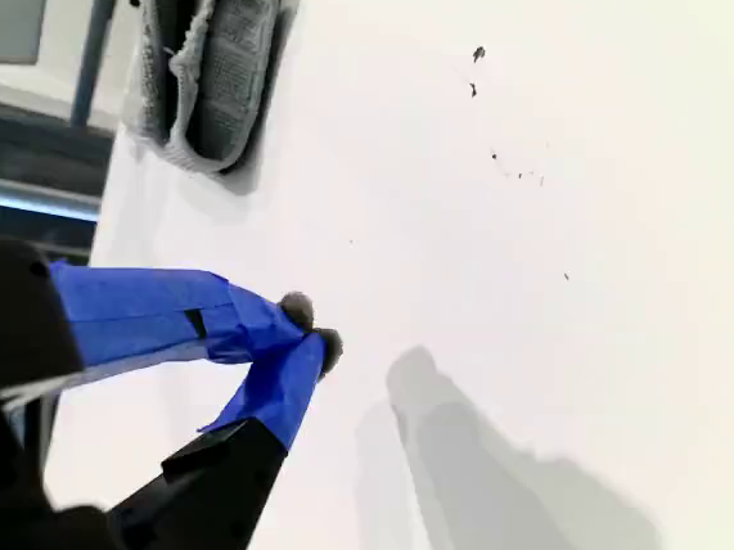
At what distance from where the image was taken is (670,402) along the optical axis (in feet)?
0.29

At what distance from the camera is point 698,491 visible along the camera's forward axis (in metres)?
0.08

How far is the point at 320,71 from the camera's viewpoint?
0.693ft

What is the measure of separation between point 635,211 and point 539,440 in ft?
0.14

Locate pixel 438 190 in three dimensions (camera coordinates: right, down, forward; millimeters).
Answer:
(18, -21, 143)

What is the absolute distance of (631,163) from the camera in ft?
0.33

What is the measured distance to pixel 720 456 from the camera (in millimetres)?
82

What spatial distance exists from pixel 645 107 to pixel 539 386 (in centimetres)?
5.2

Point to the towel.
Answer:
(210, 75)

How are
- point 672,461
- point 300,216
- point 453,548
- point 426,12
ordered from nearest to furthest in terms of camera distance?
point 672,461, point 453,548, point 426,12, point 300,216

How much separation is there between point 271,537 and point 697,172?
0.16m

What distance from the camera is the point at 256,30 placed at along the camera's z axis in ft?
0.86

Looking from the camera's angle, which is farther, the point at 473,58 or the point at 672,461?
the point at 473,58

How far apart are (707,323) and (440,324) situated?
0.194ft

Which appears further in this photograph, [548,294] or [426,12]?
[426,12]

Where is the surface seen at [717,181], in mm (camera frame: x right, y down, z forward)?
(53, -14, 88)

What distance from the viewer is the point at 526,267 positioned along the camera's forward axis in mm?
116

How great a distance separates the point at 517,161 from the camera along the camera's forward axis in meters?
0.12
